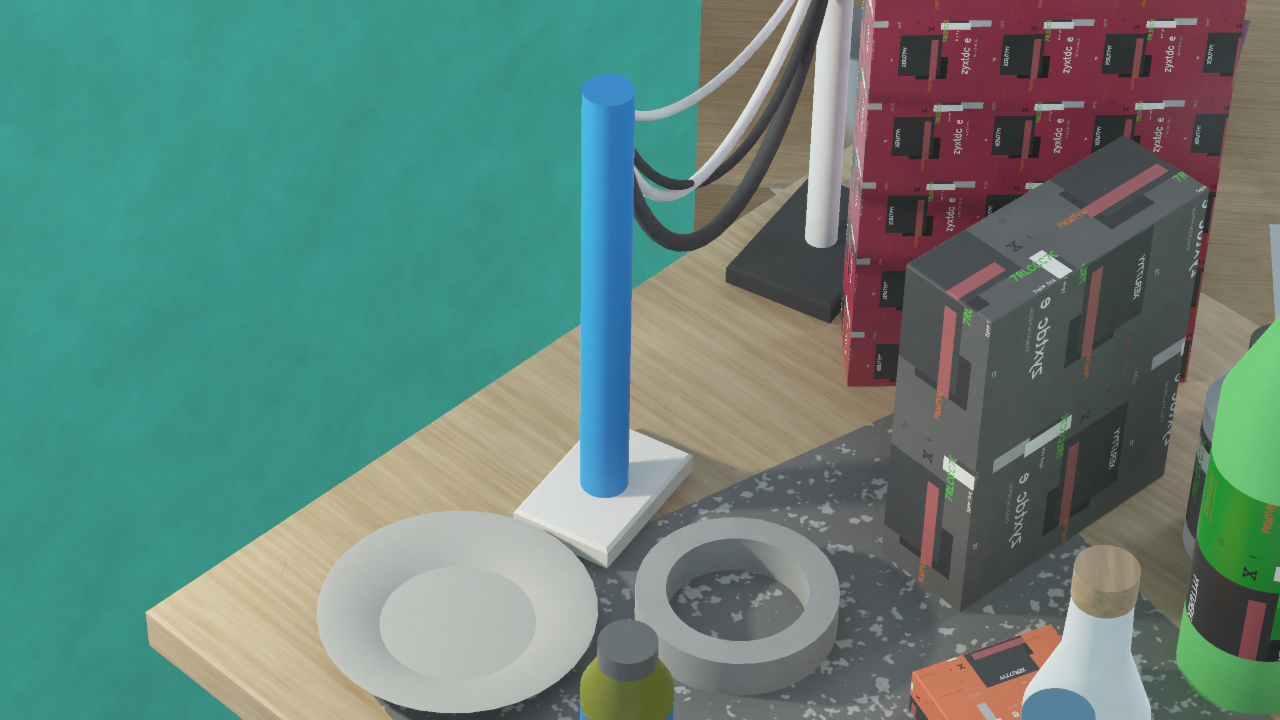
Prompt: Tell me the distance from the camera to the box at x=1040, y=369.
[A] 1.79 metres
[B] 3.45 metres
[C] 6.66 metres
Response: [A]

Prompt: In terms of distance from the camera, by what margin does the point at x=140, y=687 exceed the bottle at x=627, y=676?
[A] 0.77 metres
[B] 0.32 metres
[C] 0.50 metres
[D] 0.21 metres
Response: [C]

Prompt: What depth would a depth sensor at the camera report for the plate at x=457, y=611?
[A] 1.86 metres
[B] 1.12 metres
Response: [A]

